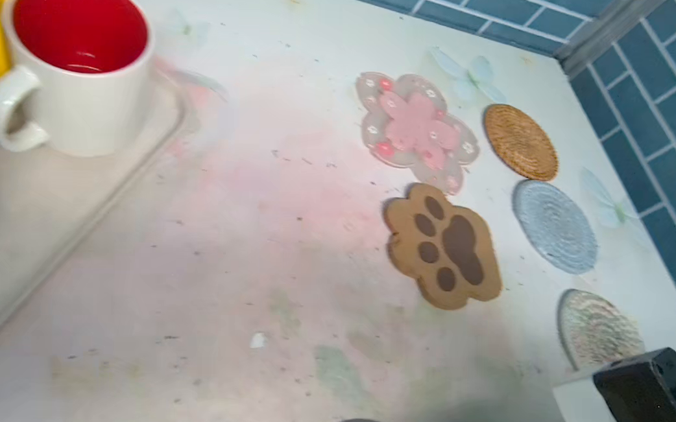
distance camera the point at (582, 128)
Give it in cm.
69.9 centimeters.
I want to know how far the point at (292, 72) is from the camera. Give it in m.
0.436 meters.
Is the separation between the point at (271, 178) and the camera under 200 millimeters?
Nope.
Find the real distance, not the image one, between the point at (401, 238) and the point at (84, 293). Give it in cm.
26.2 centimeters.
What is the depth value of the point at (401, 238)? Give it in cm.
40.4 centimeters.
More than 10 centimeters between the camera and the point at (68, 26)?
Yep.
